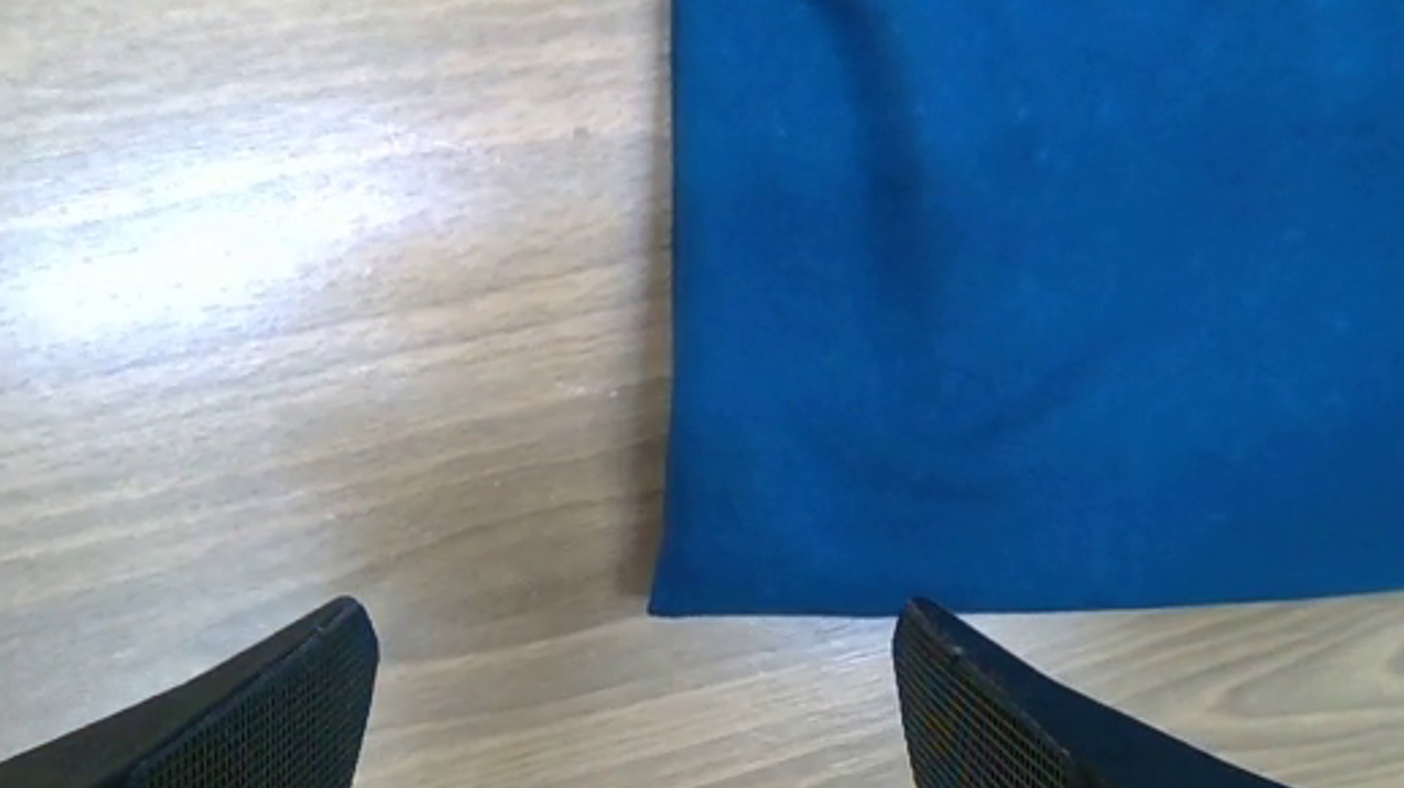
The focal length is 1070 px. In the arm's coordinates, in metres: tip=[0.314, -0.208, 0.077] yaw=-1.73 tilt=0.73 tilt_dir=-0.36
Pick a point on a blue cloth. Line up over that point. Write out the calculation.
Blue cloth: at (1109, 145)
Spot straight below the gripper: (586, 538)
Offset right in the image ≈ 0.098 m
Offset up in the image ≈ 0.076 m
Image right, in the arm's axes = (cos(yaw), sin(yaw)) = (cos(-1.73), sin(-1.73)) = (-0.159, -0.987)
Image up, in the arm's axes = (-sin(yaw), cos(yaw)) = (0.987, -0.159)
Move = offset right × image right + offset up × image up = 0.098 × (-0.159, -0.987) + 0.076 × (0.987, -0.159) = (0.059, -0.109) m
New position = tip + move = (0.314, -0.208) + (0.059, -0.109) = (0.373, -0.317) m
Distance to move = √(0.059² + (-0.109)²) = 0.124 m
Lined up before moving (within 0.02 m)? 0.124 ≥ 0.02, so no
